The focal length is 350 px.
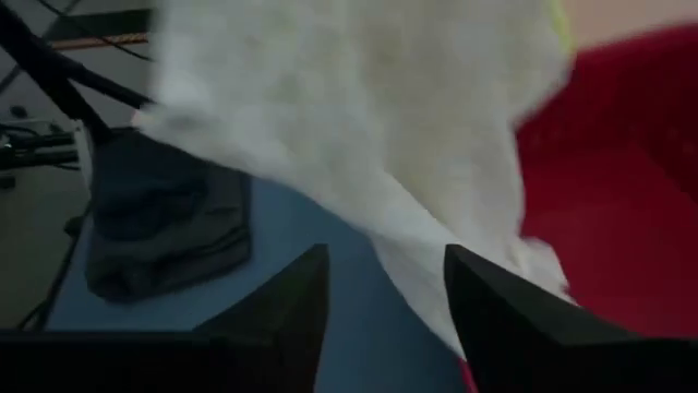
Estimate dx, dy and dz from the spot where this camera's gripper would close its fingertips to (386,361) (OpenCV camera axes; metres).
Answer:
(0.038, 0.204, 0.376)

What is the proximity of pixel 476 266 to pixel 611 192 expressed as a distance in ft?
1.956

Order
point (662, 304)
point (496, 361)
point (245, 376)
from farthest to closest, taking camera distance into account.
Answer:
point (662, 304) → point (496, 361) → point (245, 376)

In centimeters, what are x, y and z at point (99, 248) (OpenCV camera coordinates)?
(-39.3, 7.7, 54.8)

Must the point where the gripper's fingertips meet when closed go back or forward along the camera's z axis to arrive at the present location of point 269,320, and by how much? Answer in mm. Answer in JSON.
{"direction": "back", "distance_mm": 47}

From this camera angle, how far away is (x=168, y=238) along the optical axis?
1.861 ft

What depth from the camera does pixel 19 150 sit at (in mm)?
753

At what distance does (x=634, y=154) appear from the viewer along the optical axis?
22.97 inches

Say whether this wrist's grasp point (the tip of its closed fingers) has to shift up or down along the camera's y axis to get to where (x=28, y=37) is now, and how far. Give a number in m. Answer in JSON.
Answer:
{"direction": "up", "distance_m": 0.257}

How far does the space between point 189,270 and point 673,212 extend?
74.4 centimetres

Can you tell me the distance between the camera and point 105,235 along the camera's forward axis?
55.9 centimetres

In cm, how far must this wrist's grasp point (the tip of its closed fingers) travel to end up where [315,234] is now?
50.8

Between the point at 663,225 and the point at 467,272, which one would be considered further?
the point at 663,225

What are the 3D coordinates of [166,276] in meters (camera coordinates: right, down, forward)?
(-0.300, 0.125, 0.570)

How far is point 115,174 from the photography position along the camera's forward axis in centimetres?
59.1

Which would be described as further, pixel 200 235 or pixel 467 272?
pixel 200 235

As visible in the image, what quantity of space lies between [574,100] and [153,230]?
0.673 meters

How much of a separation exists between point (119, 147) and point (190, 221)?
0.199m

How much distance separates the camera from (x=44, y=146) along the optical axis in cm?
78.0

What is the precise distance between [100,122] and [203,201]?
0.246 m

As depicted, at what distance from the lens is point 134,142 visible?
647mm

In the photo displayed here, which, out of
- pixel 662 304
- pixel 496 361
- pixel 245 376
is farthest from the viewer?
pixel 662 304

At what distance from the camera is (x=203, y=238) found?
0.584 m

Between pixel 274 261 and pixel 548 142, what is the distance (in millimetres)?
485

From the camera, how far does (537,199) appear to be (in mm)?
558

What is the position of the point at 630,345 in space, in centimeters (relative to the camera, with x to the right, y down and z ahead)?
(3.4, 1.8, 4.2)

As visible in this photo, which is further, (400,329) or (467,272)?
(400,329)
